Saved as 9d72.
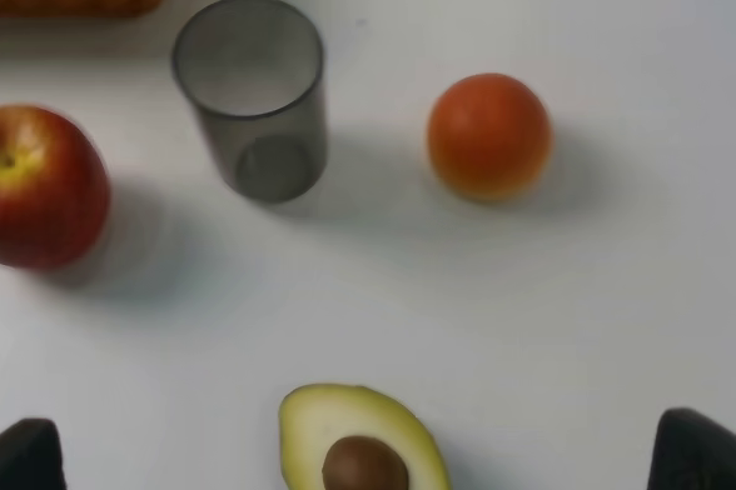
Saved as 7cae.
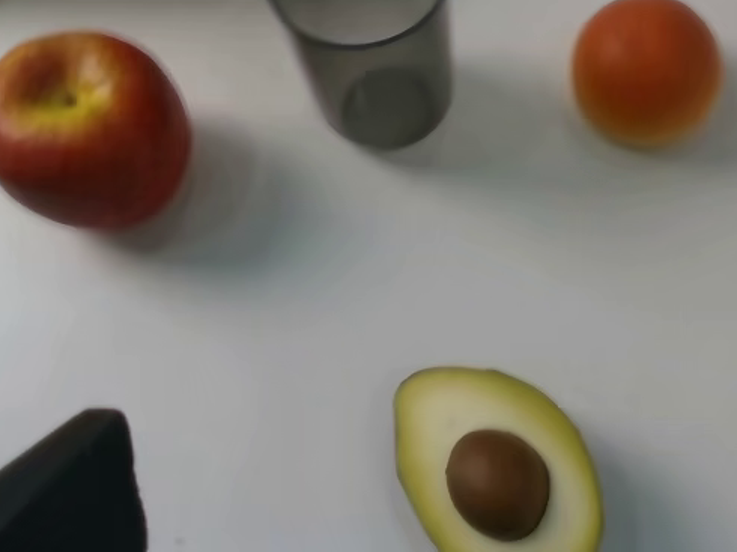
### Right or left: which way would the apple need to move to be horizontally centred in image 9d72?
right

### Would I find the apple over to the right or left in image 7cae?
left

